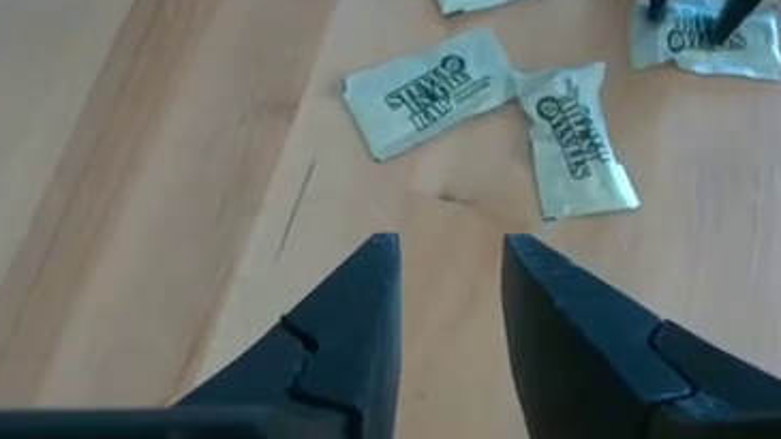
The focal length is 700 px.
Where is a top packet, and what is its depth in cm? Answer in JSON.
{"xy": [672, 39], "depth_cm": 26.1}
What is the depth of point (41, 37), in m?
0.259
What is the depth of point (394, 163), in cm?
24.1
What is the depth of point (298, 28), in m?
0.262
